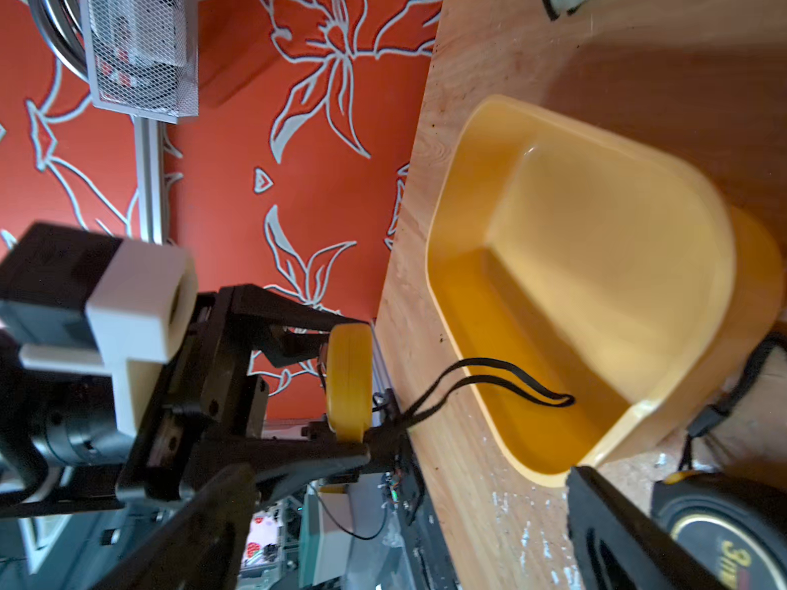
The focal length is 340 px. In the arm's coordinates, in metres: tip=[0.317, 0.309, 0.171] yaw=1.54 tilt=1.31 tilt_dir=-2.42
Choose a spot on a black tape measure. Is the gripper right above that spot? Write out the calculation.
Black tape measure: pixel (772, 550)
Going straight down, the gripper lands at: (745, 464)
Offset right in the image: about 0.019 m
Offset up in the image: about -0.021 m
Image right, in the arm's axes = (cos(yaw), sin(yaw)) = (cos(1.54), sin(1.54)) = (0.031, 1.000)
Image up, in the arm's axes = (-sin(yaw), cos(yaw)) = (-1.000, 0.031)
Move = offset right * image right + offset up * image up = 0.019 * (0.031, 1.000) + (-0.021) * (-1.000, 0.031) = (0.022, 0.018) m
Goal = tip + move = (0.317, 0.309) + (0.022, 0.018) = (0.339, 0.327) m
Distance to move = sqrt(0.022^2 + 0.018^2) = 0.028 m
Lined up (within 0.02 m)? 0.028 >= 0.02, so no
